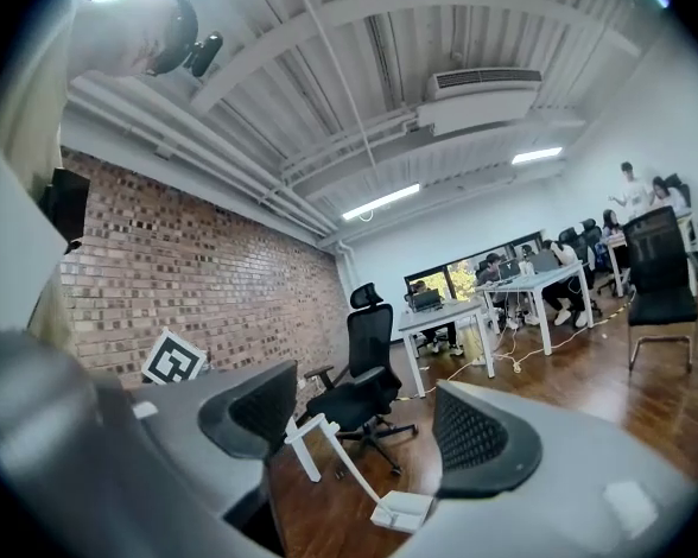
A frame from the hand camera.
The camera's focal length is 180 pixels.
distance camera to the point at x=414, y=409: 134.8 centimeters
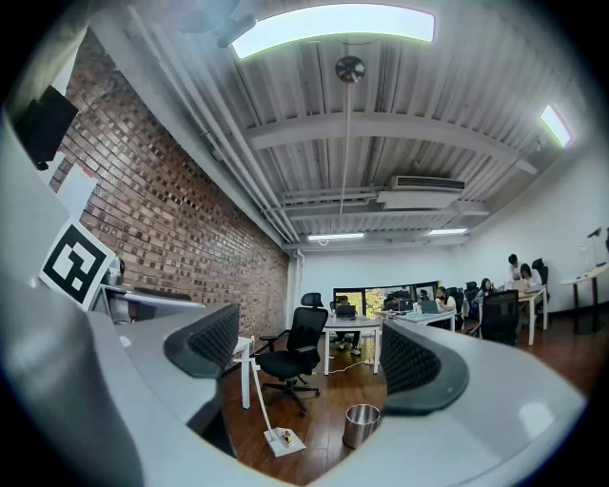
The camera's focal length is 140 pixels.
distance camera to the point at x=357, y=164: 189.5 centimeters
